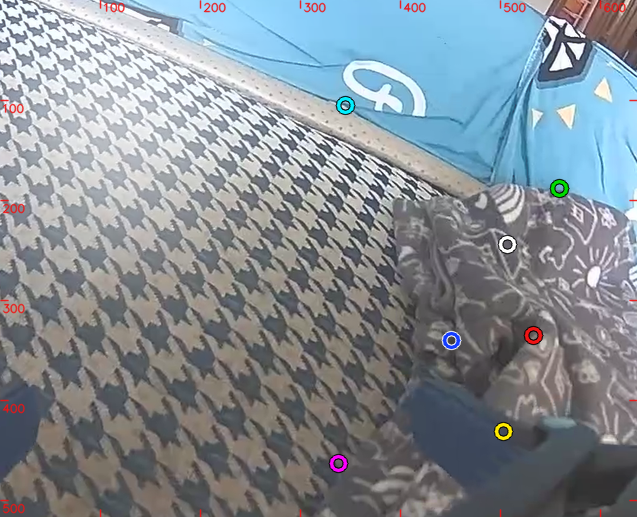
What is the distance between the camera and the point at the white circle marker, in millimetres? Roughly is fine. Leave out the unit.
374
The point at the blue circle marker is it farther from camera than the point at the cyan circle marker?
nope
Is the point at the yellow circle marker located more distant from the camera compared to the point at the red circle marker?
nope
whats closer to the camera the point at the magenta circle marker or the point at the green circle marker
point at the magenta circle marker
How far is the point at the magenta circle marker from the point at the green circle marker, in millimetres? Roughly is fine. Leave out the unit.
374
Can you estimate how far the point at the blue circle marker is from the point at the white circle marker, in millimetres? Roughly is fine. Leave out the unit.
98
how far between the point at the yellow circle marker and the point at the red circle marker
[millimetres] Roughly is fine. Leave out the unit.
197
